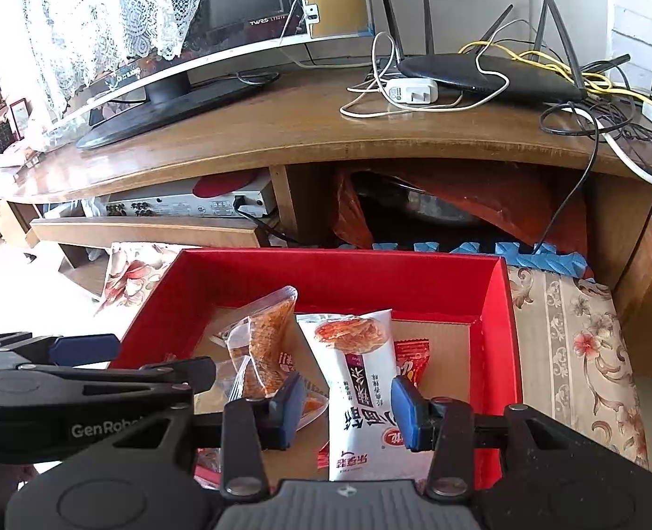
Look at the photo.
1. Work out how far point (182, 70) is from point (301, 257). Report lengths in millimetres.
roughly 455 millimetres
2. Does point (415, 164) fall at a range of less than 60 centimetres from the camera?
yes
